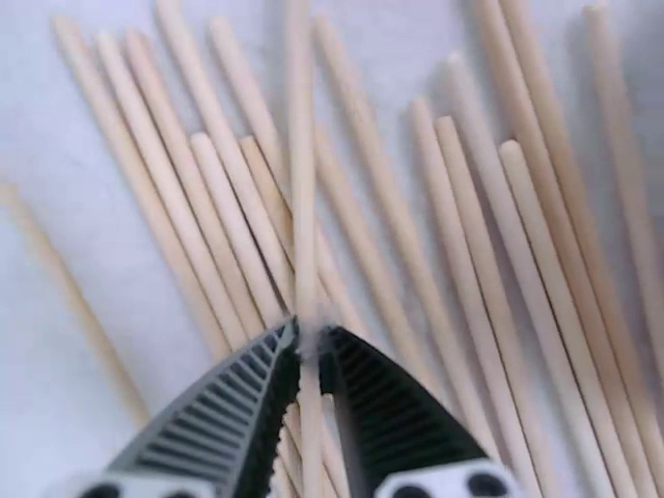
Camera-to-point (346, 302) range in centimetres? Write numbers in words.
Thirteen centimetres
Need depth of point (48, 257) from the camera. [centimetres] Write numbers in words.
Thirteen centimetres
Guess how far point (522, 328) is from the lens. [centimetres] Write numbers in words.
Thirteen centimetres
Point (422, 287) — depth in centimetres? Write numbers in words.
Thirteen centimetres
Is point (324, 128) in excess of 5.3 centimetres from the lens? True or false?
True
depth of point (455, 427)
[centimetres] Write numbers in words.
Nine centimetres
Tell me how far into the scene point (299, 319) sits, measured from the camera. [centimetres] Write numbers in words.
Thirteen centimetres
